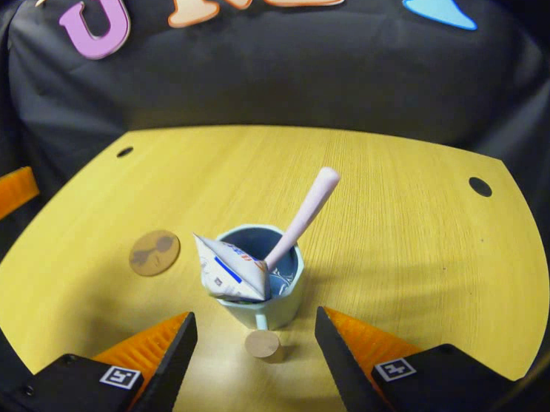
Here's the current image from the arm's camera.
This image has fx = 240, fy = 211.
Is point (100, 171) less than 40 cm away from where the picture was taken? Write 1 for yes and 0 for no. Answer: 0
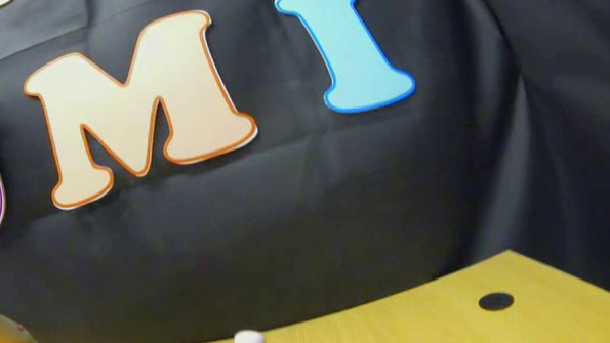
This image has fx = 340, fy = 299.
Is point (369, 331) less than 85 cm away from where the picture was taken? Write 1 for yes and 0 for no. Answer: 1
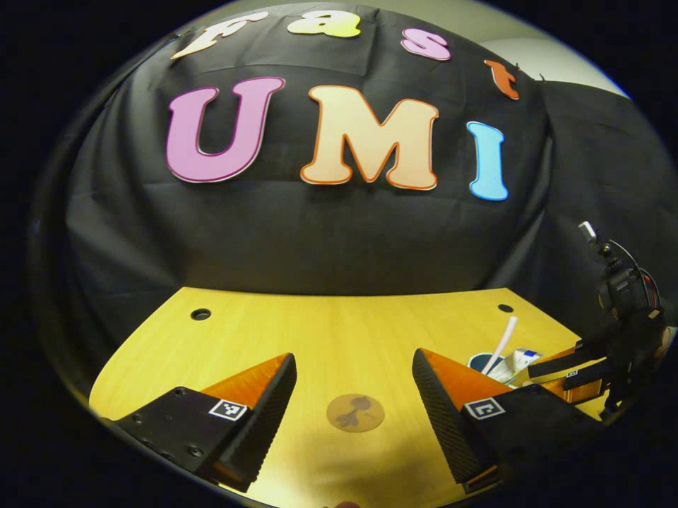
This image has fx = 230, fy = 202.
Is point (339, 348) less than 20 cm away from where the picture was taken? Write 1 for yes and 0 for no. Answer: 0
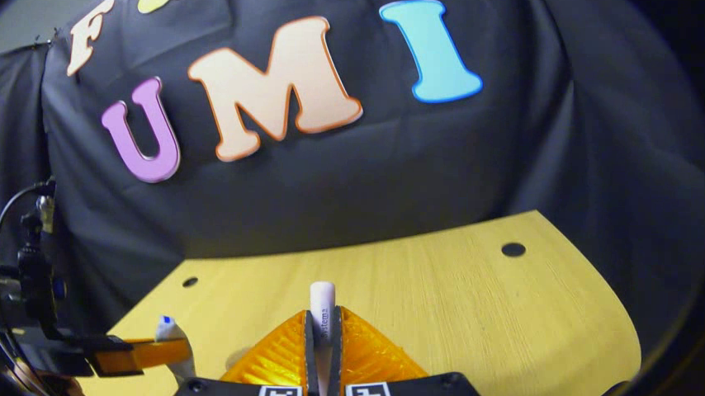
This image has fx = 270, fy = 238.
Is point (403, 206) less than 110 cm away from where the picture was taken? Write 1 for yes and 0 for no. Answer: 1
